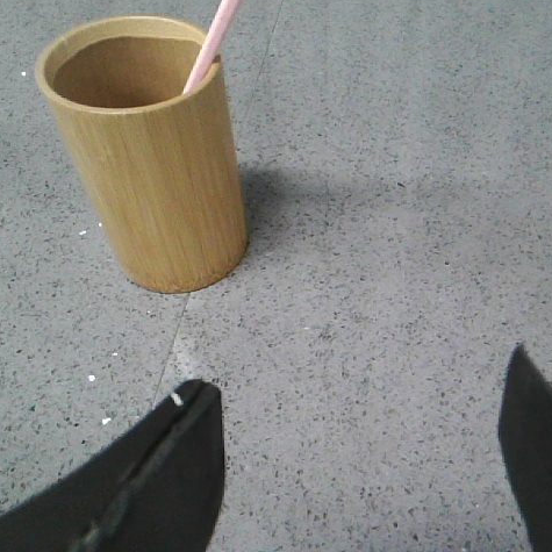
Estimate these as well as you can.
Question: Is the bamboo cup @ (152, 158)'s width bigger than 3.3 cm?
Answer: Yes

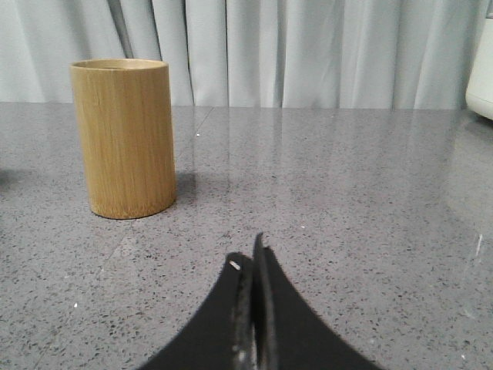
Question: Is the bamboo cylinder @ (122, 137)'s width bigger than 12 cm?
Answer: No

